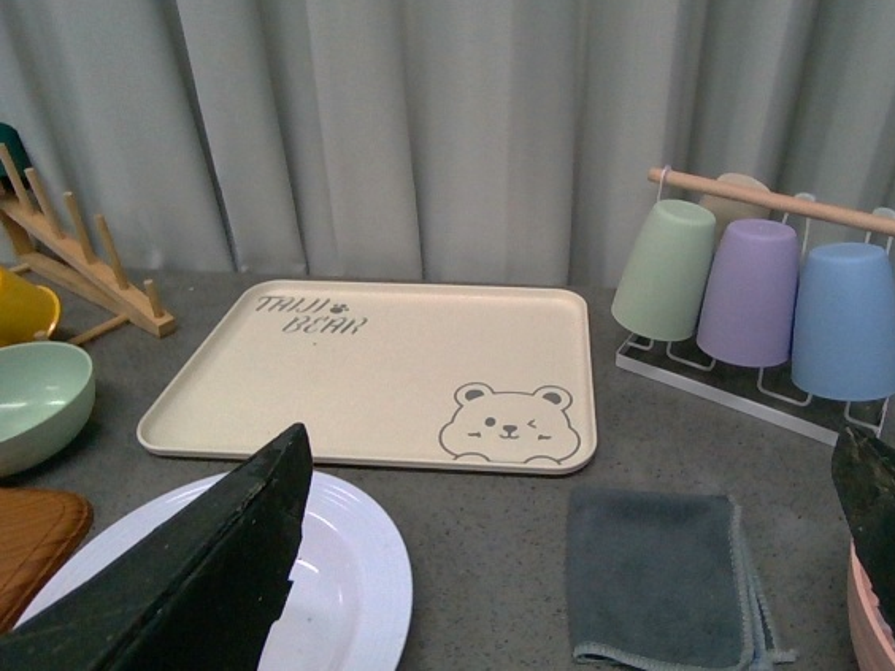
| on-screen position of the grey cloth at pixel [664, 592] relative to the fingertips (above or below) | below |
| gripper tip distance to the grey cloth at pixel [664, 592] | 353 mm |
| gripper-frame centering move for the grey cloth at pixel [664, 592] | 90 mm to the right, 292 mm down |
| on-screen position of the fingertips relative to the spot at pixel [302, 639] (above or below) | above |
